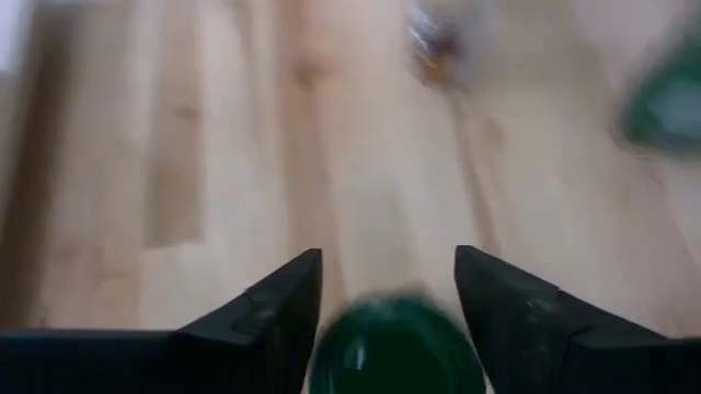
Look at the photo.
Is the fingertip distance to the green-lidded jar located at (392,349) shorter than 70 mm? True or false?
True.
